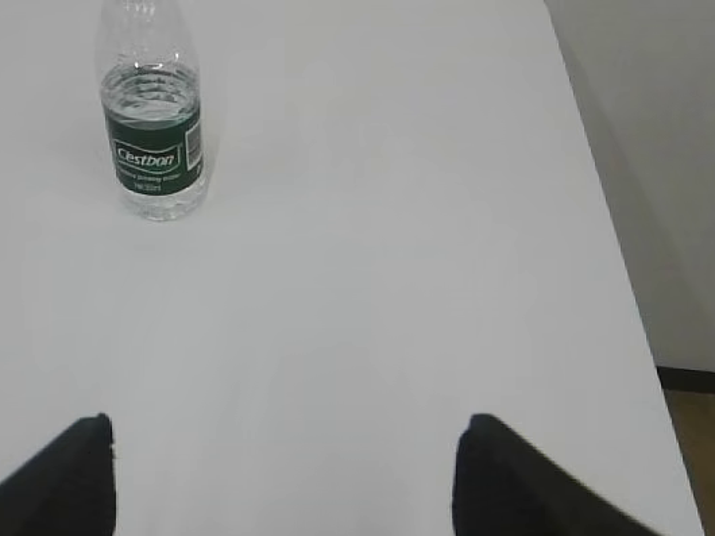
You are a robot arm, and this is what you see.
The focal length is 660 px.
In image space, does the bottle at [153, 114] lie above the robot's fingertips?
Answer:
yes
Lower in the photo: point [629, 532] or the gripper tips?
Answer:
point [629, 532]
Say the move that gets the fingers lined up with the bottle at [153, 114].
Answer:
6.9 cm to the left / 1.1 cm up
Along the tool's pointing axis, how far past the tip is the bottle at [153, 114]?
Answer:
29.9 cm
